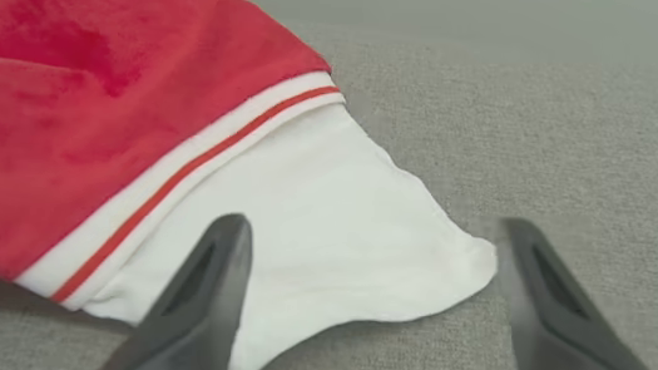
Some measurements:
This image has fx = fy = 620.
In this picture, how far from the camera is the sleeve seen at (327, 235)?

~21.4 cm

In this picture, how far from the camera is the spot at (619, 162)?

~28.1 cm

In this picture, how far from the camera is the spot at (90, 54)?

~23.7 cm

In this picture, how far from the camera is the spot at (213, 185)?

~21.8 cm

